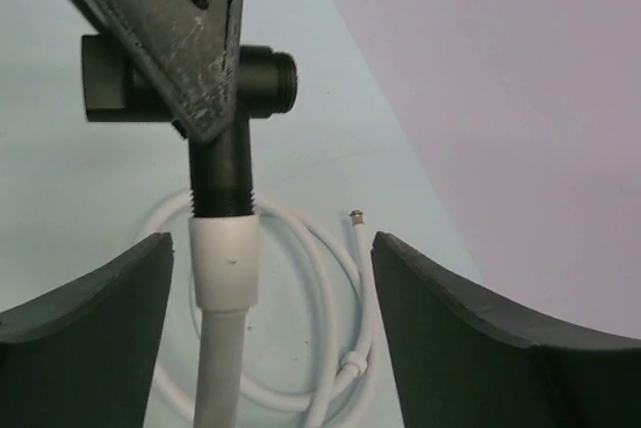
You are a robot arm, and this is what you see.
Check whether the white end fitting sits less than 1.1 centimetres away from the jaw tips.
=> nope
